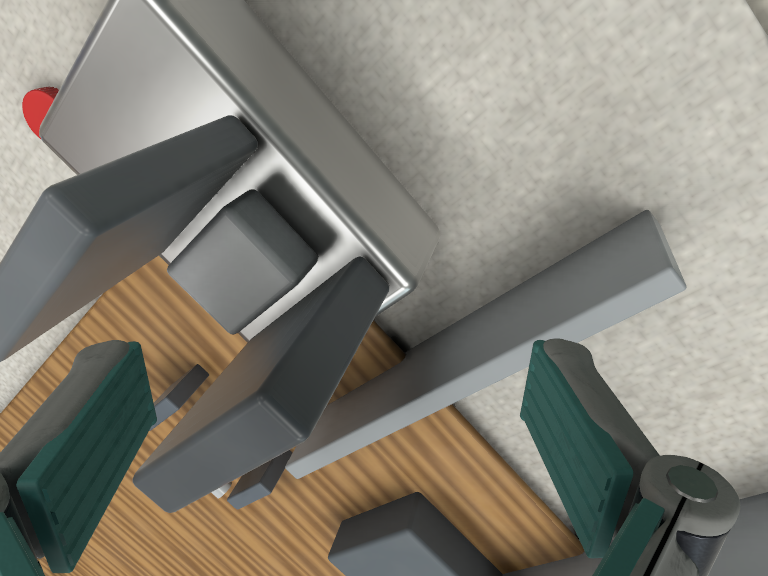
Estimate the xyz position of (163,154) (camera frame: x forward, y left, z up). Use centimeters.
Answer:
(19.5, 8.3, 5.0)

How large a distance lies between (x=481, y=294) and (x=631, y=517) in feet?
0.834

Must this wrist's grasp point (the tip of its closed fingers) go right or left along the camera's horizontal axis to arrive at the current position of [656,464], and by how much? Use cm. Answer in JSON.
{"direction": "right", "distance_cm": 6.0}

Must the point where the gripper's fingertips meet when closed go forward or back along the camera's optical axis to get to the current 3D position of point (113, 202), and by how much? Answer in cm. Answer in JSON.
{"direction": "forward", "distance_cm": 3.3}

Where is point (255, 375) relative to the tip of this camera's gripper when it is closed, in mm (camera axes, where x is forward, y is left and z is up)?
(65, 39, -10)

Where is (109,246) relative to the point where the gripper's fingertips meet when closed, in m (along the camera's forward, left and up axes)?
(0.050, 0.087, 0.038)

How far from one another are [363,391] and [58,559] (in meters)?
0.283

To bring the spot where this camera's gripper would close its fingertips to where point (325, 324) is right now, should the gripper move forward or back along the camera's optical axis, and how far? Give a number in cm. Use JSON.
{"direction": "forward", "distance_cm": 7.8}

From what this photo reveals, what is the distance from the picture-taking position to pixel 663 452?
1.166ft

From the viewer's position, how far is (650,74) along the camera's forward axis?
0.250 meters

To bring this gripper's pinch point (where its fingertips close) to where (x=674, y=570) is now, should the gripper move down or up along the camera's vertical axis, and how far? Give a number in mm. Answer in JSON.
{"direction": "down", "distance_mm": 22}

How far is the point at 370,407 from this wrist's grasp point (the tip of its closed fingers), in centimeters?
21.4

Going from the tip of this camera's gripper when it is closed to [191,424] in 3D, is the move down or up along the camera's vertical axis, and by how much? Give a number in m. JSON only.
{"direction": "down", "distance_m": 0.034}

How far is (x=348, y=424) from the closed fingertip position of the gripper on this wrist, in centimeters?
22.1

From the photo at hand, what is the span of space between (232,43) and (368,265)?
0.127 metres

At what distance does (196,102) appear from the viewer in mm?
247

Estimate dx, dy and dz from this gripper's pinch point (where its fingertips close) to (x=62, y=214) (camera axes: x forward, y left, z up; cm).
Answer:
(2.2, 8.6, 4.5)

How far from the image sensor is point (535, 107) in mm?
271

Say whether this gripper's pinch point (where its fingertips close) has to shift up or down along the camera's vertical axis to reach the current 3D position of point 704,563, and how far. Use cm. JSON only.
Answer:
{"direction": "down", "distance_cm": 2.3}

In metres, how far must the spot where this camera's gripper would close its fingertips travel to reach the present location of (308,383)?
0.058
